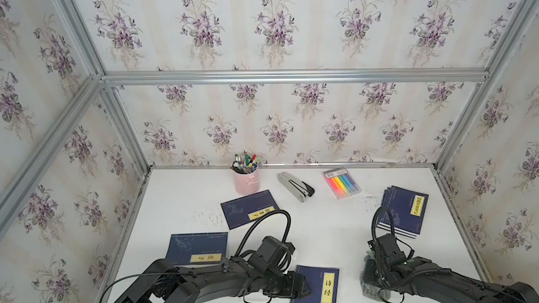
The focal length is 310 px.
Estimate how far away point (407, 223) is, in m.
1.030
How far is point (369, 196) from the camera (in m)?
1.143
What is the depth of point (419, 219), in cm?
104.3
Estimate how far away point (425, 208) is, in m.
1.070
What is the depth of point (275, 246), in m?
0.724
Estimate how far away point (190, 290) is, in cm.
47.4
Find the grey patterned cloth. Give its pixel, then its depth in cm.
(370, 291), 90.1 cm
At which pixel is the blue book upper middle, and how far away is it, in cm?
(408, 206), 108.2 cm
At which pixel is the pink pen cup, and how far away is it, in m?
(246, 185), 1.081 m
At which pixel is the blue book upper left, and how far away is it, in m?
(240, 211), 1.086 m
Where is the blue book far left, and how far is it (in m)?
(187, 249), 0.984 m
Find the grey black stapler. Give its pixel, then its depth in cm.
(300, 193), 112.0 cm
